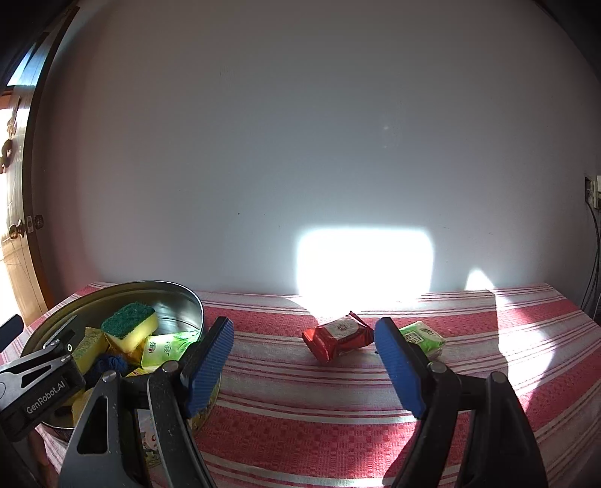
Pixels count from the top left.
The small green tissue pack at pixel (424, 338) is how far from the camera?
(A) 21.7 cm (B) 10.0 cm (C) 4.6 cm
A

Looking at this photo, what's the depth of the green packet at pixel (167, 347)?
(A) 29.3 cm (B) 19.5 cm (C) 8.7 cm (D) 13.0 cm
B

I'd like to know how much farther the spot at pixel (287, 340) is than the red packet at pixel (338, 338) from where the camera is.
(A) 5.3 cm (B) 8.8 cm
A

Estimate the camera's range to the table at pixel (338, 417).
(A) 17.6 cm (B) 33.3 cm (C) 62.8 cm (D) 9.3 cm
A

